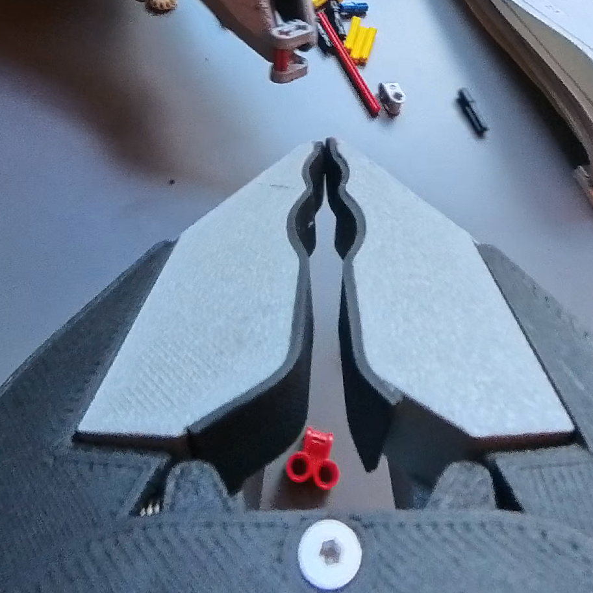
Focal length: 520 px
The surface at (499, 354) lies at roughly 76 millimeters from the camera.
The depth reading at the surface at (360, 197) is 106 millimeters.
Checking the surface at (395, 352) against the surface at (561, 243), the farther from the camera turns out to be the surface at (561, 243).
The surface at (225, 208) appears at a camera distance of 105 millimeters.
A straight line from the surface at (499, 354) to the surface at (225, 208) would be 58 millimeters long.
